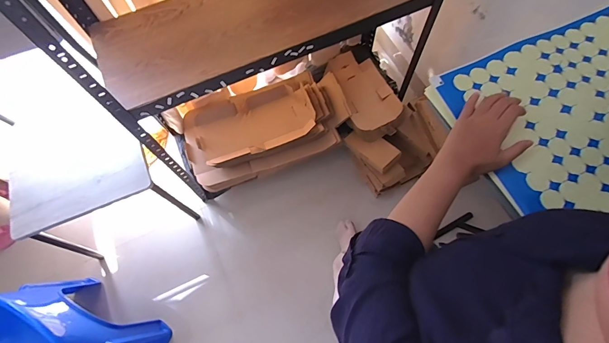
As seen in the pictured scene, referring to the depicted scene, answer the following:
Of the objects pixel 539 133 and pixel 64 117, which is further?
pixel 64 117

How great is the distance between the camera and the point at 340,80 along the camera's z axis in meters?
1.386

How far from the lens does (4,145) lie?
1124 mm

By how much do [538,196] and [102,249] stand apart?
150.5 centimetres

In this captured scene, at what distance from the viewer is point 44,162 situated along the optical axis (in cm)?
105.4

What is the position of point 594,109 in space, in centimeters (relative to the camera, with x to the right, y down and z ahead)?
(42.6, -9.1, 49.4)

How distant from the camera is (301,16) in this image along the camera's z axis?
0.906 m

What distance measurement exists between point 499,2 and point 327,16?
1.717ft

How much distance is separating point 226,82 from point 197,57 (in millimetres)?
93

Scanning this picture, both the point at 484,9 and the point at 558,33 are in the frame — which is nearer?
the point at 558,33

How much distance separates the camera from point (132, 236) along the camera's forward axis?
58.01 inches

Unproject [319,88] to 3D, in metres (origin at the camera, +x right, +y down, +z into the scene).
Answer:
(0.062, -0.335, 1.368)

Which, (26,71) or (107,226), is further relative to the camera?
(107,226)

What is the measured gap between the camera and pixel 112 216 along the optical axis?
1.435 meters

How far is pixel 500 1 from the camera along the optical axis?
0.983 meters

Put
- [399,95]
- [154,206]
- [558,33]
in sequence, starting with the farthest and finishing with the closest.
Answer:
[154,206]
[399,95]
[558,33]

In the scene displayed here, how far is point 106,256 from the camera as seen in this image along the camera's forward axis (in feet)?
4.561

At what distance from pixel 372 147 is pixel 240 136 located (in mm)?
510

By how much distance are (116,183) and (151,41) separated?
1.436ft

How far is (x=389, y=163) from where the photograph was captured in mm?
1268

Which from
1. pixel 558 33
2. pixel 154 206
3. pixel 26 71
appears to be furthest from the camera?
pixel 154 206

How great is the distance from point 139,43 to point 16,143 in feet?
2.082

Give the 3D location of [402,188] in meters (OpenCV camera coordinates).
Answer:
(0.398, 0.067, 1.362)
